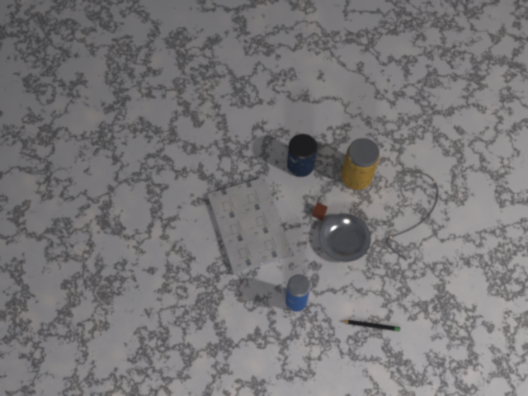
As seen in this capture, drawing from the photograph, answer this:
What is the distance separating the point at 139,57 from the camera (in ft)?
6.275

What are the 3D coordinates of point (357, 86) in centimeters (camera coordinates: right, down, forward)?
(26.9, -32.2, 187.6)

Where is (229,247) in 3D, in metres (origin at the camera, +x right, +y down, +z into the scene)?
(-0.086, 0.124, 1.645)

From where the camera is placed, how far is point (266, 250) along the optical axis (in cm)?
164.2

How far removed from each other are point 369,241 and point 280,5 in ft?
2.674

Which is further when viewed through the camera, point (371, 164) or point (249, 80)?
point (249, 80)

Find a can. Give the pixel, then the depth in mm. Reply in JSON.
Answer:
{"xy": [297, 292], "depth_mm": 1473}

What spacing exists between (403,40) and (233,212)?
0.755 metres

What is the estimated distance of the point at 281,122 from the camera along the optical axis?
1.821 meters

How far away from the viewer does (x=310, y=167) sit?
170.9 cm

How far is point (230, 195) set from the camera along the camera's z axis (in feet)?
5.600

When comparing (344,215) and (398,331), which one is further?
(344,215)

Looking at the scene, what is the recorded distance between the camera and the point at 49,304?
1593 millimetres

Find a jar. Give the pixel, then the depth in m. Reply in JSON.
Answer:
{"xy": [360, 163], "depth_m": 1.609}

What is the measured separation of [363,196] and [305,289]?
36.7 centimetres

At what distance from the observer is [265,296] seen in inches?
63.26

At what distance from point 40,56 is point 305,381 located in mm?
1195

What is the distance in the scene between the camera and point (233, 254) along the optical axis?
1636mm

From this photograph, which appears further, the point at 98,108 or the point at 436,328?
the point at 98,108
